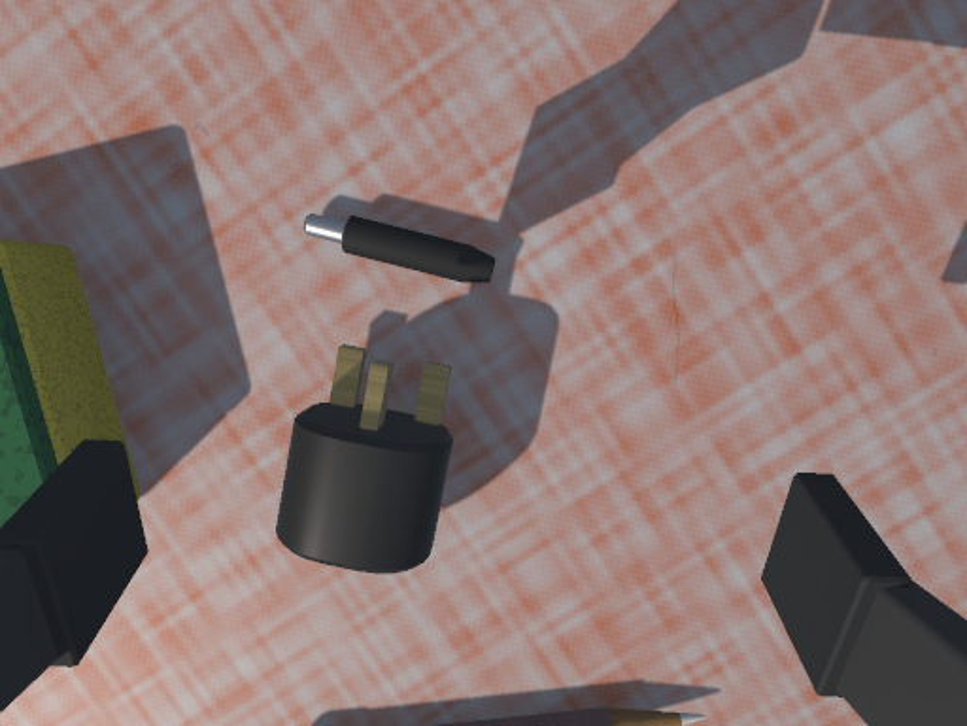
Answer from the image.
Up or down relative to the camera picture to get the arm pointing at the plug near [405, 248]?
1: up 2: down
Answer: 1
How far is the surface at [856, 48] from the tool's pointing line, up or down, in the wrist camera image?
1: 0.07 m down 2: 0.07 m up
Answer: 2
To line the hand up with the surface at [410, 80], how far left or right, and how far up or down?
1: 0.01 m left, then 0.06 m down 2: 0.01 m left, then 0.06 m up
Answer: 2
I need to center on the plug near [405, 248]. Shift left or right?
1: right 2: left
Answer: 2
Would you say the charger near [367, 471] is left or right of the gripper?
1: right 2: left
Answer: 2
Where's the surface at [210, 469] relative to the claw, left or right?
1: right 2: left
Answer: 2
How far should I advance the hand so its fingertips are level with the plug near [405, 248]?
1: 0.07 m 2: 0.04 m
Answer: 1
